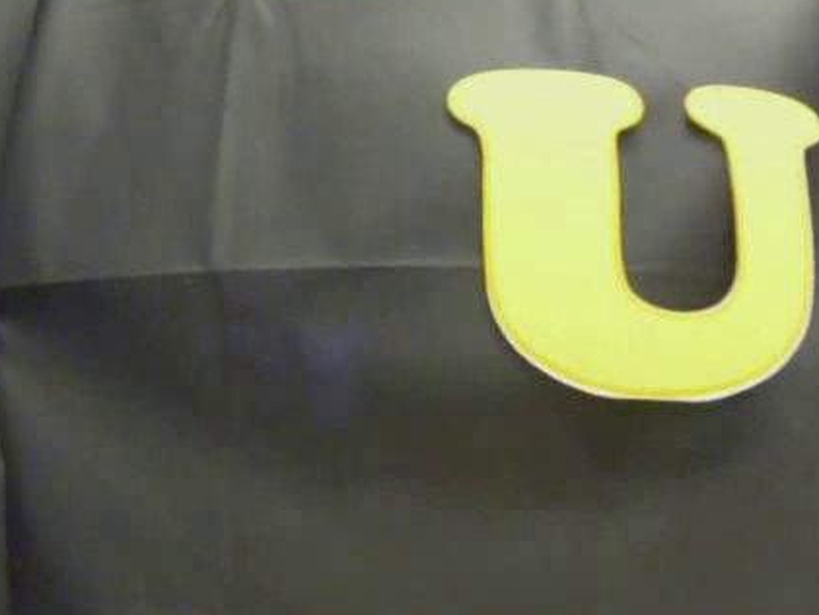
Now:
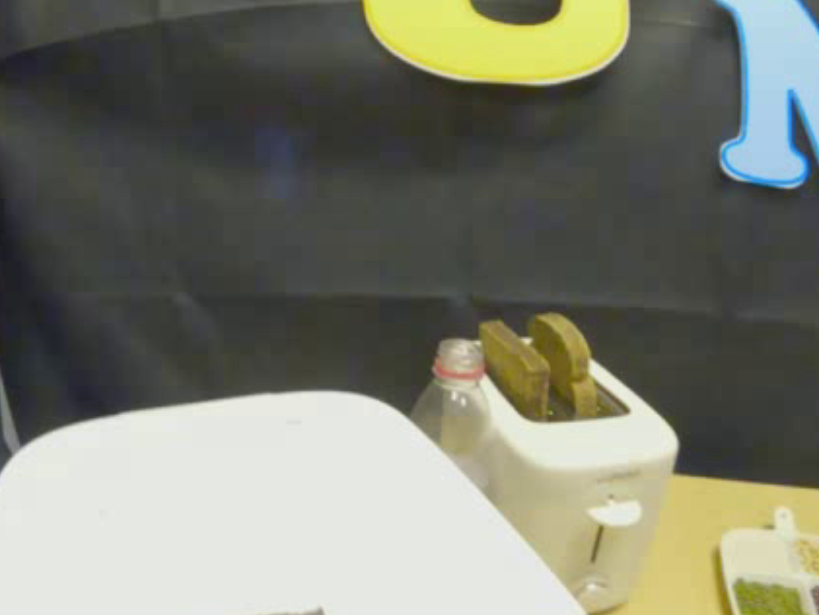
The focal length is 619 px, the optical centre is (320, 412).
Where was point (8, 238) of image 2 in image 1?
[24, 514]
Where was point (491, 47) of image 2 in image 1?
[647, 348]
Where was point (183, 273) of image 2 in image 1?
[236, 600]
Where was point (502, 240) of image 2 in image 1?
[629, 587]
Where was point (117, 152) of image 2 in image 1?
[155, 442]
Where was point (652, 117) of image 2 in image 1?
[813, 420]
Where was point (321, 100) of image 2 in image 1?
[422, 407]
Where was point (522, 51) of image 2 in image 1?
[685, 352]
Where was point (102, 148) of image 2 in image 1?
[136, 433]
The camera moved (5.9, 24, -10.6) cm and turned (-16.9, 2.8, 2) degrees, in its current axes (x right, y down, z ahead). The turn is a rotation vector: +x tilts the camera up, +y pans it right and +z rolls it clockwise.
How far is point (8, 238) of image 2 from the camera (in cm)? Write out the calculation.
Match in image 1: (24, 514)
Lens distortion: too large to triangulate
Estimated depth ~ 79.2 cm
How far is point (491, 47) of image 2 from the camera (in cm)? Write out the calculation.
Match in image 1: (647, 348)
Lens distortion: too large to triangulate
Estimated depth ~ 54.9 cm
